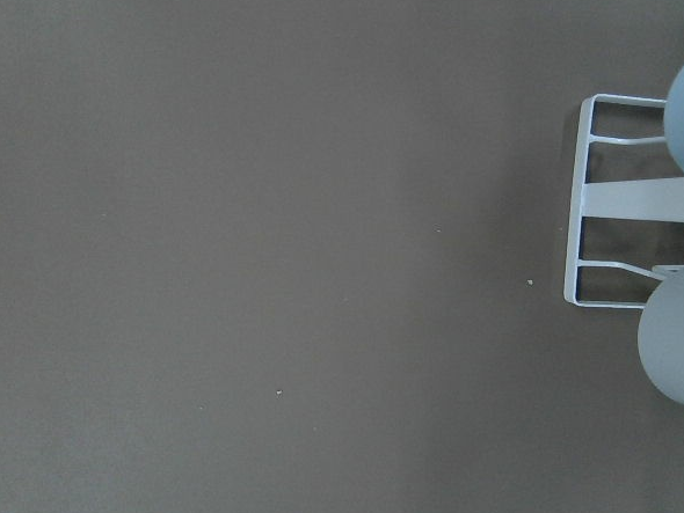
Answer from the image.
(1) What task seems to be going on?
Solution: Unclear, perhaps handling a rack
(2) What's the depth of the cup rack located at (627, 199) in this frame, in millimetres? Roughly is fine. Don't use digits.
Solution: Two hundred eighty-nine millimetres
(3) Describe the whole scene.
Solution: A plain, dark grey-brown surface with a few tiny specks fills most of the view. At the right edge is part of a pale, rack-like frame with thin bars and a wider central strip. Two pale rounded shapes, cut off by the edge of the photo, overlap it.
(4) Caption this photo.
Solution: Mostly bare dark tabletop
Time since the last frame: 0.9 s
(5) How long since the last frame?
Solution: 0.9 s
